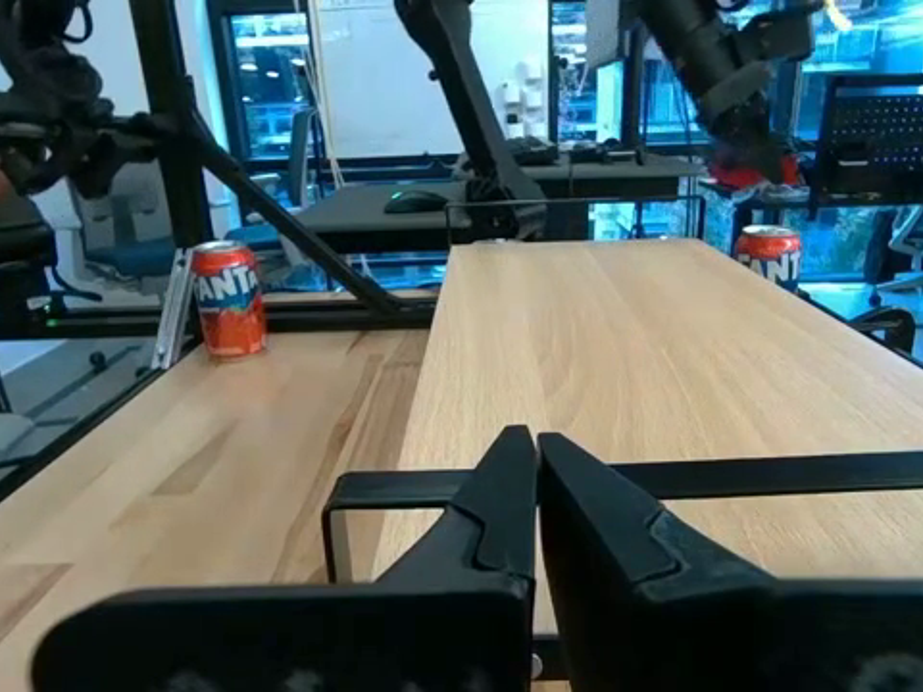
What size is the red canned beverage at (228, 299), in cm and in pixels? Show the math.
Actual size ≈ 12.9 cm
Opposite edges: (222, 240), (235, 357)
Size in the image = √((235 − 222)² + (357 − 240)²) = 118 px
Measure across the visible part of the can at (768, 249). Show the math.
Actual size ≈ 7.1 cm
Opposite edges: (739, 235), (799, 265)
Size in the image = √((799 − 739)² + (265 − 235)²) = 67 px
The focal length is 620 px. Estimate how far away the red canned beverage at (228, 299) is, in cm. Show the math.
Depth = focal length × actual size ÷ size in the image = 620 × 12.9 ÷ 118 = 67.8 cm
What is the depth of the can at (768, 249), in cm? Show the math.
Depth = focal length × actual size ÷ size in the image = 620 × 7.1 ÷ 67 = 65.7 cm
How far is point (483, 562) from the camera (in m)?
0.061
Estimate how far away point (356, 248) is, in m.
1.183
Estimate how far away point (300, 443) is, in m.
0.505
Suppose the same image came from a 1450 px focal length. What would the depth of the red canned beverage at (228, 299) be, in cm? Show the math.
Depth = focal length × actual size ÷ size in the image = 1450 × 12.9 ÷ 118 = 158.5 cm
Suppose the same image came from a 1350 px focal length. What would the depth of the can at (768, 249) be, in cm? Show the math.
Depth = focal length × actual size ÷ size in the image = 1350 × 7.1 ÷ 67 = 143.1 cm
